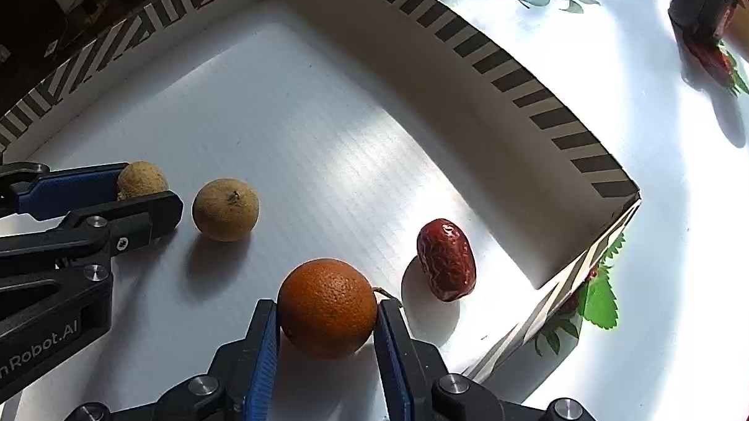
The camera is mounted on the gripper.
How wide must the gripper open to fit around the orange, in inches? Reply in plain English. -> Around 1.2 in across.
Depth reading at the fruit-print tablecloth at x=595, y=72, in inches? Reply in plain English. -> 6.6 in from the camera.
